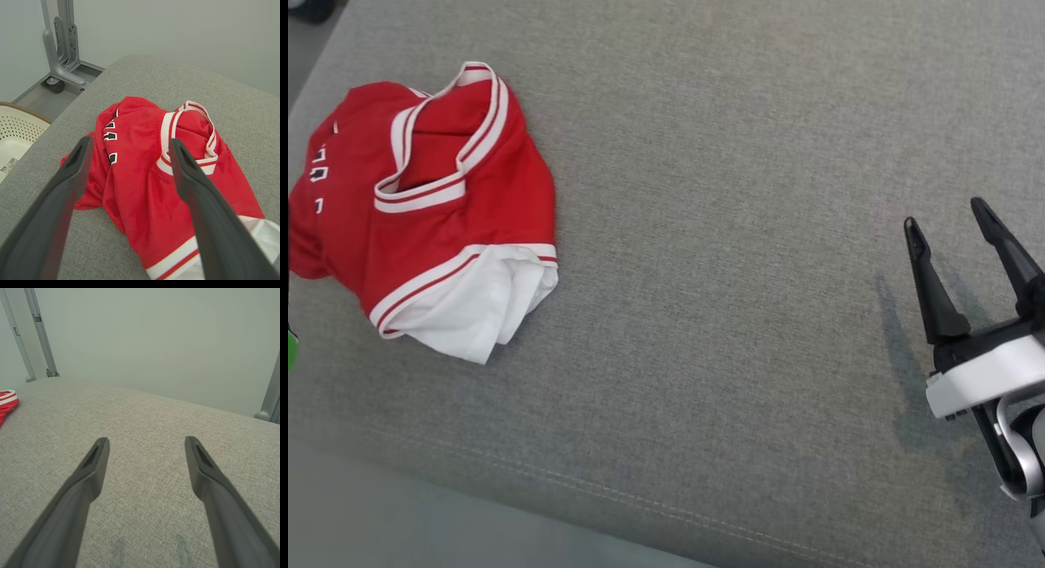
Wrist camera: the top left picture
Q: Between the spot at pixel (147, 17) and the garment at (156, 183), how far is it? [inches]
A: My estimate is 21.1 inches.
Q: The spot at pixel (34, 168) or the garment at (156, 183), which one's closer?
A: I'd say the garment at (156, 183).
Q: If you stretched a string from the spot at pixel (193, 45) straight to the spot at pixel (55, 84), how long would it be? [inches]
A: I'd say 19.9 inches.
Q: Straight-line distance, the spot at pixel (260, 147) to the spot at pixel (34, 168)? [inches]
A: It's about 12.2 inches.
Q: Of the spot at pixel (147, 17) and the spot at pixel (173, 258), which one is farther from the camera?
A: The spot at pixel (147, 17), it's more distant.
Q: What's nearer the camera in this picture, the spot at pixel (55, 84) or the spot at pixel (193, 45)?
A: Should be the spot at pixel (193, 45).
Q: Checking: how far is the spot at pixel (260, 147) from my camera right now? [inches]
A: Depth: 11.3 inches.
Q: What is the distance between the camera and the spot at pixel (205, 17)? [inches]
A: The spot at pixel (205, 17) sits about 20.1 inches away.
